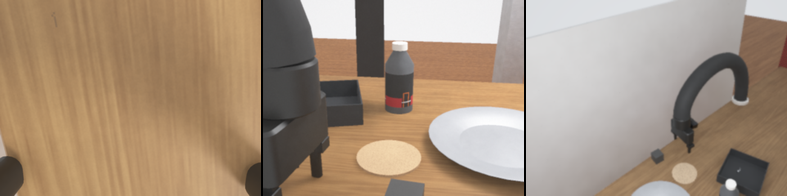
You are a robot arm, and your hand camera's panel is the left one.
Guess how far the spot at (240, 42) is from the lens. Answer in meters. 0.085 m
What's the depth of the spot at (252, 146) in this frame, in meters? 0.094 m
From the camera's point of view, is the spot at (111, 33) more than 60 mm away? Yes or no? Yes
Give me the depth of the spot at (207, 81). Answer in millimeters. 89 mm
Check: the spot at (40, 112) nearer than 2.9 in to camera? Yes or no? No
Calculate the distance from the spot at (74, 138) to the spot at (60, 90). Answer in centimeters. 2.0 cm
